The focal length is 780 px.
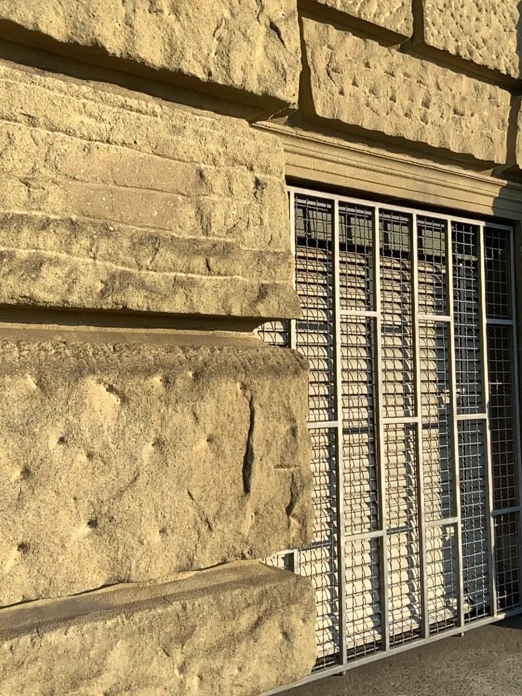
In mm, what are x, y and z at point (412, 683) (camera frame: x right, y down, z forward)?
(444, 979, 2355)

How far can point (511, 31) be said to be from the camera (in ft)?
9.91

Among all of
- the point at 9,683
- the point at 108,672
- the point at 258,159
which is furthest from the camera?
the point at 258,159

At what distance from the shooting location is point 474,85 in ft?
9.24

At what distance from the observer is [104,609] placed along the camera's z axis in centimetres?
149

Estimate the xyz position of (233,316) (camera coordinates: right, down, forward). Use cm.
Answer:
(-6, -7, 173)

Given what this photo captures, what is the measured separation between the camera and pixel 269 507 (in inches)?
65.4

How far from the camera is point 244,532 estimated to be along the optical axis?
1.61m

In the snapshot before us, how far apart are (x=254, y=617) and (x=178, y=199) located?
870mm

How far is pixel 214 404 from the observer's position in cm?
159

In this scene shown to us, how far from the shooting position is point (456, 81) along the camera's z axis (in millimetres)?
2754

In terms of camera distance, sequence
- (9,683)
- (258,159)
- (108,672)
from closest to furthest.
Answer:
(9,683), (108,672), (258,159)

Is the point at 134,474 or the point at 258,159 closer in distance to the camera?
the point at 134,474

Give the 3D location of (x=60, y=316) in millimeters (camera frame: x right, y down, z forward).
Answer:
(-387, -61, 1502)

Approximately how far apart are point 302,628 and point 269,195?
3.14ft

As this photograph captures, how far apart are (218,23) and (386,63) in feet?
3.37

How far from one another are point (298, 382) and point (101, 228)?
1.88ft

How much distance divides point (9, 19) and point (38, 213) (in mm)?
352

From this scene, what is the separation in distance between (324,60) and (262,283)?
1.01 meters

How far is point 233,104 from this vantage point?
6.64ft

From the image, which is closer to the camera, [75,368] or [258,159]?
[75,368]

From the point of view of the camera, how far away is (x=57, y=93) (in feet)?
4.78
